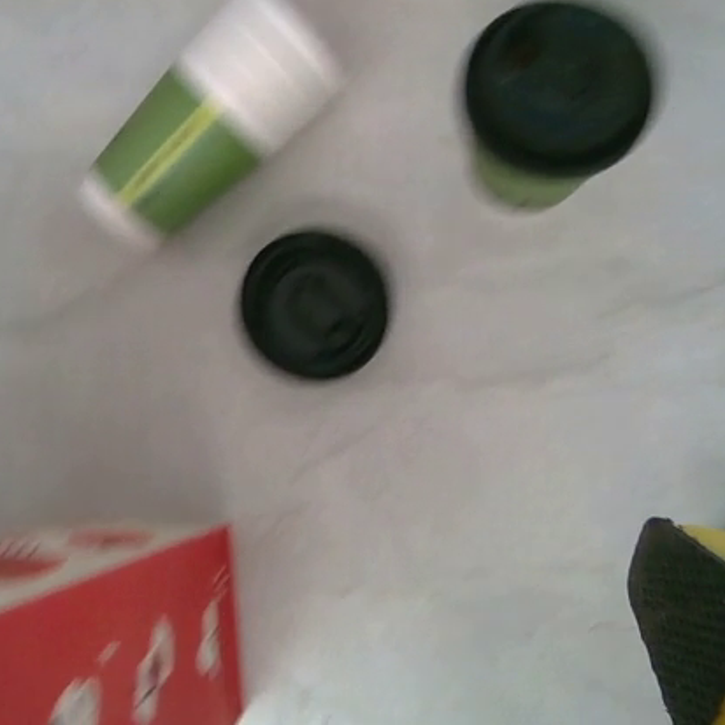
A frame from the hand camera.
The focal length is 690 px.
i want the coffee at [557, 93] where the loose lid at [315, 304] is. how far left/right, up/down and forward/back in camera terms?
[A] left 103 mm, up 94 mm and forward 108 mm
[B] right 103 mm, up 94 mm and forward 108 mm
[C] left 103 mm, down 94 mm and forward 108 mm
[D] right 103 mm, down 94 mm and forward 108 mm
[C] left 103 mm, down 94 mm and forward 108 mm
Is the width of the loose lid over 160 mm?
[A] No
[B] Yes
[A] No
